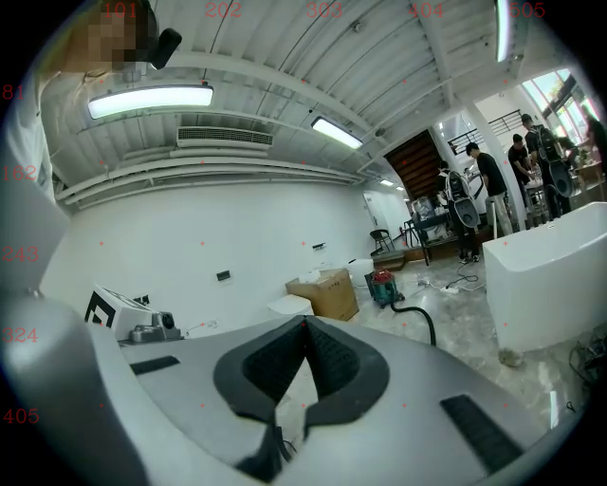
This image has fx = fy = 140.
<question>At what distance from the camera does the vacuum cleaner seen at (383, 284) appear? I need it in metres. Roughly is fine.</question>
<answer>1.7 m</answer>
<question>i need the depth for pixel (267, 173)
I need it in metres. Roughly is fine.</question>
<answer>2.6 m</answer>
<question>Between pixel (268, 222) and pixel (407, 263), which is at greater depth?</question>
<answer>Pixel (407, 263)</answer>
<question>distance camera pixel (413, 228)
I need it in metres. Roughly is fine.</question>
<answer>3.2 m</answer>
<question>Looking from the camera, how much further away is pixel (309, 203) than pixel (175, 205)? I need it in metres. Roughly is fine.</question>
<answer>1.5 m</answer>
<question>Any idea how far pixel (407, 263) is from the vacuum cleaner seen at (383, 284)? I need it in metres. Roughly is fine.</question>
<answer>1.9 m</answer>
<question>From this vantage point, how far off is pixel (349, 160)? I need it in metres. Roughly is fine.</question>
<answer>3.4 m</answer>
